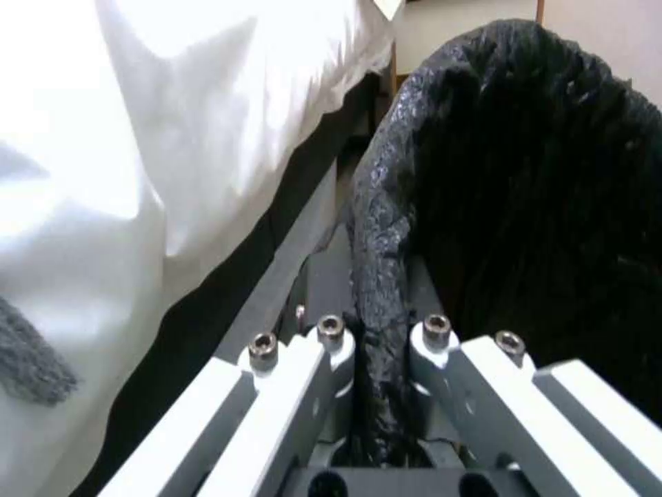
Operator: Is the camera closer to pixel (219, 223) than to pixel (277, 264)?
Robot: yes
Operator: the depth at pixel (552, 295)?
Robot: about 20.0 cm
Operator: From where this photo was taken, how far away is pixel (344, 307)?
Robot: about 9.9 cm
Operator: Tell me how far into the scene pixel (94, 139) sits, measured from the camera.
Robot: about 16.1 cm
Operator: Which one's nearer, pixel (189, 35) or pixel (276, 137)?
Robot: pixel (189, 35)
